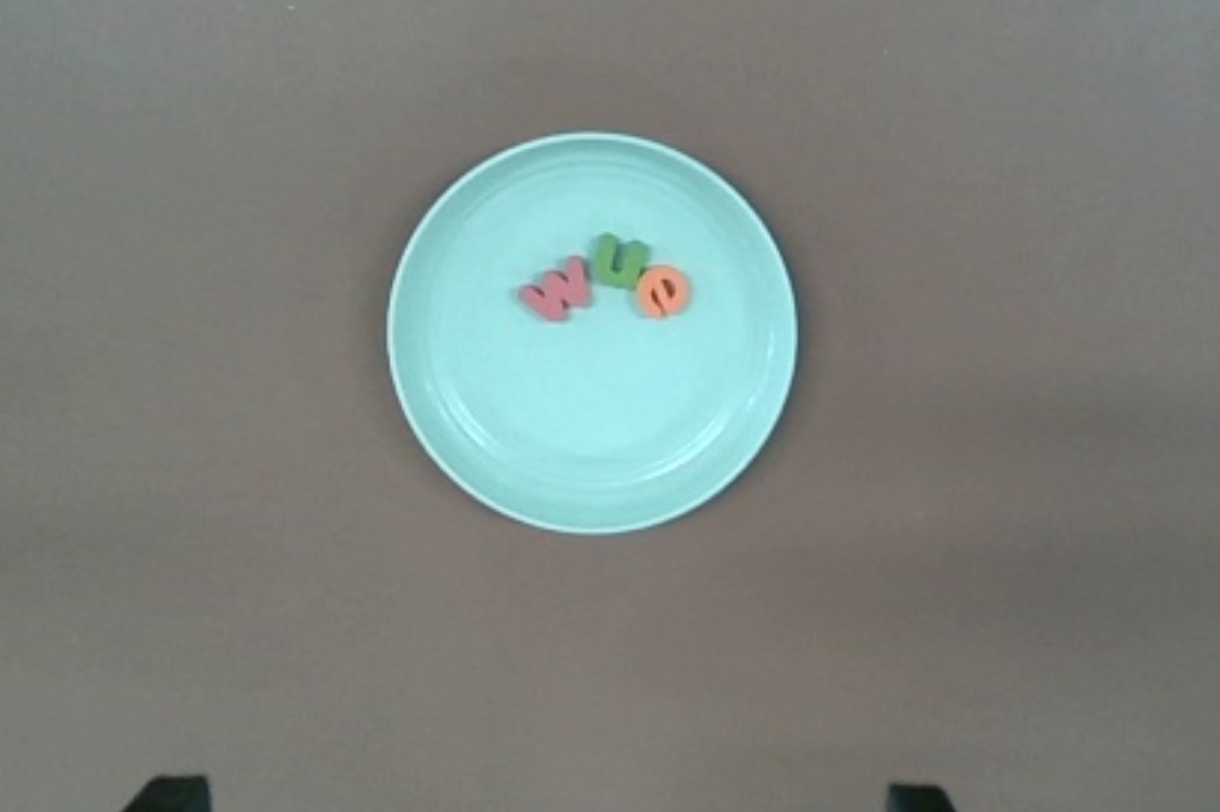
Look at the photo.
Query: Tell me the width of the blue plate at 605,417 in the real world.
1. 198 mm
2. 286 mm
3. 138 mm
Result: 1.
